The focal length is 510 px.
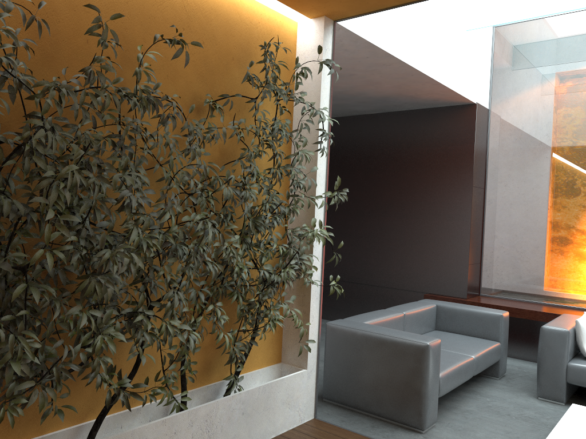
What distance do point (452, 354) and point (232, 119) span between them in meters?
2.77

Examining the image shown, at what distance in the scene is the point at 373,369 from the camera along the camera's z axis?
3.88m

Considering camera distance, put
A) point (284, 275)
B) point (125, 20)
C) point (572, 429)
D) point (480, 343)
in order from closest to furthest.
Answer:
point (125, 20) → point (284, 275) → point (572, 429) → point (480, 343)

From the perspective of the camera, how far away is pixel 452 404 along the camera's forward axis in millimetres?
4268

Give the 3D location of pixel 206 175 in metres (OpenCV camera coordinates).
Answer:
(-0.43, -0.22, 2.51)

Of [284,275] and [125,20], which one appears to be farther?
[284,275]

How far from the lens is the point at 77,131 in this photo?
231cm

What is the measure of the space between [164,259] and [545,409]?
11.6 feet

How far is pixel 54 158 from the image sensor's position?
2223 millimetres

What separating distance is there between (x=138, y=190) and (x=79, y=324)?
747mm

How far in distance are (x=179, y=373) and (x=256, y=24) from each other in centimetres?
237

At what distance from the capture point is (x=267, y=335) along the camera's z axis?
3.75 meters

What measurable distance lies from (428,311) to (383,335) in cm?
153

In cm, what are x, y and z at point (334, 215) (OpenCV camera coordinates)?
(61, -6, 745)

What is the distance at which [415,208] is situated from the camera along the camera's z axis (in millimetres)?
6656

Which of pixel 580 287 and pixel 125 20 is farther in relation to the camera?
pixel 580 287

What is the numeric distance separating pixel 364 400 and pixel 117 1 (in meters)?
3.21

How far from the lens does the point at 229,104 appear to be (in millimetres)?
3349

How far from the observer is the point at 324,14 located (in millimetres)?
3676

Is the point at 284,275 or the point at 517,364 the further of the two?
the point at 517,364

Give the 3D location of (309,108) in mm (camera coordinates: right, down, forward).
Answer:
(121, -827, 3771)

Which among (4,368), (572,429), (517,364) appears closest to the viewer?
(4,368)

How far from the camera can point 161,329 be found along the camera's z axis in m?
2.50
